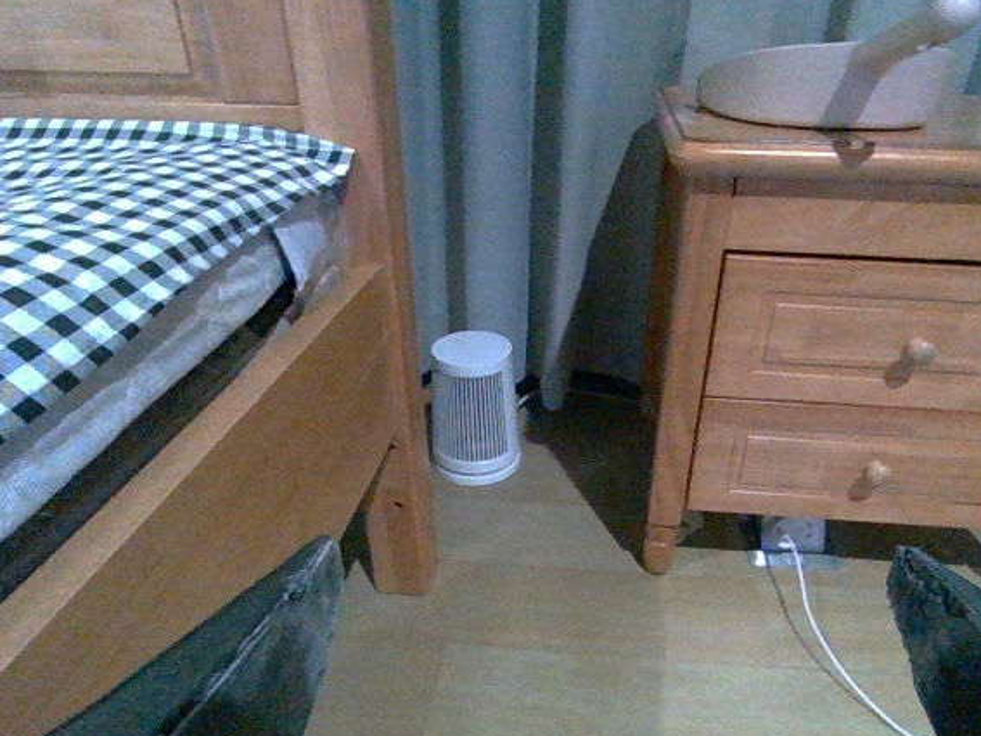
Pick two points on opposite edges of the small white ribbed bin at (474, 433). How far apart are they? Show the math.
Real span: about 20.9 cm
Opposite edges: (474, 331), (477, 483)
Span in the image = sqrt((477 - 474)^2 + (483 - 331)^2) = 152 px
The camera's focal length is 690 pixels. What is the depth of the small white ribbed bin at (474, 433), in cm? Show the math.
Depth = focal length * real span / span in the image = 690 * 20.9 / 152 = 94.9 cm
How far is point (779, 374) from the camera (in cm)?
67.4
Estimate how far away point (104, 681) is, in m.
0.268
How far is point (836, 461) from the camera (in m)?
0.723
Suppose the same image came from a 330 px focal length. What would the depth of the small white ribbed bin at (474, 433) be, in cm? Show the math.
Depth = focal length * real span / span in the image = 330 * 20.9 / 152 = 45.4 cm
